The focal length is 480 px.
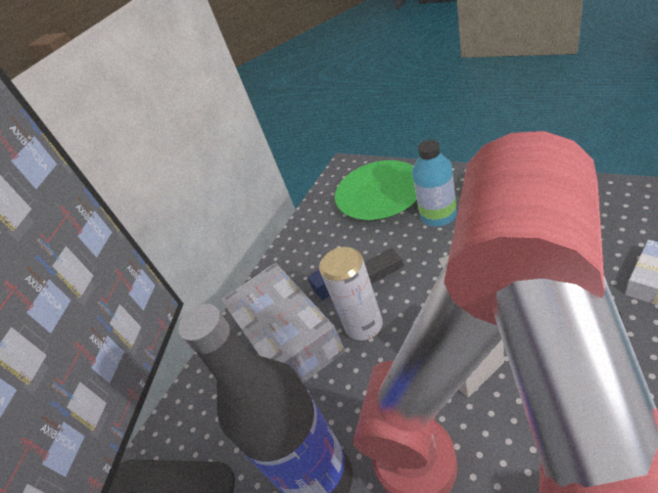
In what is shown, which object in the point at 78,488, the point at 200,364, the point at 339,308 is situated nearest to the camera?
the point at 78,488

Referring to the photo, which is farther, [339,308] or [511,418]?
[339,308]

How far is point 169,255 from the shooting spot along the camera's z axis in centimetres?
87.3

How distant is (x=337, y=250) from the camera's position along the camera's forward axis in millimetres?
584

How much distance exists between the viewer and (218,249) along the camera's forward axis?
0.982 metres

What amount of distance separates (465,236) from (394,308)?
0.472 metres

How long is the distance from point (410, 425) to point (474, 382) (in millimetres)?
192

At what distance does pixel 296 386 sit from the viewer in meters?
0.401

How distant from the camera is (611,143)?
1798 millimetres

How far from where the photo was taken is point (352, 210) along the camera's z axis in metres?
0.816

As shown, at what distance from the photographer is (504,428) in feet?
1.708

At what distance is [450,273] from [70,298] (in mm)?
382

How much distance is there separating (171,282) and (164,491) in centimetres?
40.3

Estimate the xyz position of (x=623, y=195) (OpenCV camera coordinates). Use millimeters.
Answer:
(427, -74, 701)

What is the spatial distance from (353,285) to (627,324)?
12.73 inches

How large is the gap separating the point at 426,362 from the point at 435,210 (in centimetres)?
45.6

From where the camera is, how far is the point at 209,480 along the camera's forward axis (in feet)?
1.829

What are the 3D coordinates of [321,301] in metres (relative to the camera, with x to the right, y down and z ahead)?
(-0.011, 0.082, 0.712)

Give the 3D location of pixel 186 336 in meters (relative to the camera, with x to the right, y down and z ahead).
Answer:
(-0.096, 0.060, 0.325)

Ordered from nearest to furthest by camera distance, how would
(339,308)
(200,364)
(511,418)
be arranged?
(511,418)
(339,308)
(200,364)

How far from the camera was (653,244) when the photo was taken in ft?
1.955

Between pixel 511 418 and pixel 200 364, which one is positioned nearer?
pixel 511 418
